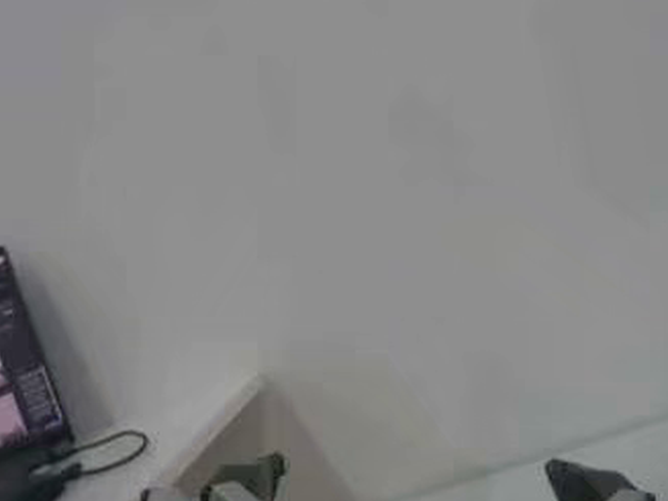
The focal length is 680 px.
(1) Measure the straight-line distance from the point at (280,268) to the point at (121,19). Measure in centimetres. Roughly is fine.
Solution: 34
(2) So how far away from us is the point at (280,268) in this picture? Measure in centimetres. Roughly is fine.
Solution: 80
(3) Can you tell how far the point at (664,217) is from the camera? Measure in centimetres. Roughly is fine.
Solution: 66
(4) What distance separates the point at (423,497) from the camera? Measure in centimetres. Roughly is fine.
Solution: 75
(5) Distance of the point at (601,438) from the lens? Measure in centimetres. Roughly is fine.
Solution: 70
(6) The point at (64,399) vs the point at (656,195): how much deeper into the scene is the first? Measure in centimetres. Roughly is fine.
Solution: 25
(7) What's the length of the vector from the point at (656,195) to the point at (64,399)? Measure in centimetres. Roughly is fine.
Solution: 77
